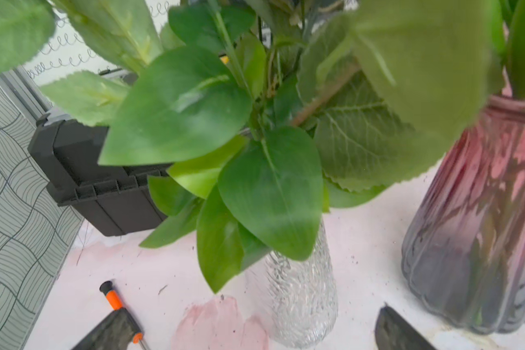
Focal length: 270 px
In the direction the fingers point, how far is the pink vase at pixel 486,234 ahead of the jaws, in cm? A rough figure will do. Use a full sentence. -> In the pointing direction, the distance still to close between the jaws and the pink vase at pixel 486,234 is 8 centimeters.
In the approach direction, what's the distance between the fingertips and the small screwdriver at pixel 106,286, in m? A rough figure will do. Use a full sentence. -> The axial distance from the jaws to the small screwdriver at pixel 106,286 is 0.19 meters.
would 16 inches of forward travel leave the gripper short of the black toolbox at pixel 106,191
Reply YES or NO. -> NO.
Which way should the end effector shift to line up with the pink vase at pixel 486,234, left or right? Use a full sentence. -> To line up with the pink vase at pixel 486,234, the gripper must shift right.
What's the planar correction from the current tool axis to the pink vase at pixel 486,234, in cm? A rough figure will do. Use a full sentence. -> To line the gripper up with the pink vase at pixel 486,234 in its own frame, it should move 16 centimeters right and 3 centimeters down.
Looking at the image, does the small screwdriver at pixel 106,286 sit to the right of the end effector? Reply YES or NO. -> NO.
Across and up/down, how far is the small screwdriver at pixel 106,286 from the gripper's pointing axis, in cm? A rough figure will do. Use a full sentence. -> The in-plane displacement from the gripper axis to the small screwdriver at pixel 106,286 amounts to 19 centimeters left and 20 centimeters down.
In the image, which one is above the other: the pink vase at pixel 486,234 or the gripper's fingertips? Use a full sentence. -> In the image, the pink vase at pixel 486,234 is above the gripper's fingertips.
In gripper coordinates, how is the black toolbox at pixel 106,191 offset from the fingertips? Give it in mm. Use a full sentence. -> The TCP reaches the black toolbox at pixel 106,191 after a tool-frame translation of 185 millimeters left, 94 millimeters down and 238 millimeters forward.
